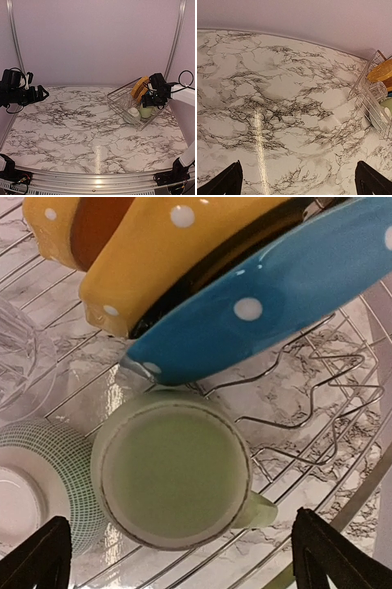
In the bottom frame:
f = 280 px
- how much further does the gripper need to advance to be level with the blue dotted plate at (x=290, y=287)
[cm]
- Roughly 0.7 centimeters ahead of the tips.
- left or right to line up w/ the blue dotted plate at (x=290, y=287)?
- Right for the blue dotted plate at (x=290, y=287).
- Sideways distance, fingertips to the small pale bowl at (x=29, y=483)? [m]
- Estimate: 0.080 meters to the left.
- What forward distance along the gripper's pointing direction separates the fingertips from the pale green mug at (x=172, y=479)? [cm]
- Around 1.2 centimeters to go.
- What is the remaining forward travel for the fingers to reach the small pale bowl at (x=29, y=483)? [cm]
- Approx. 3.6 centimeters.
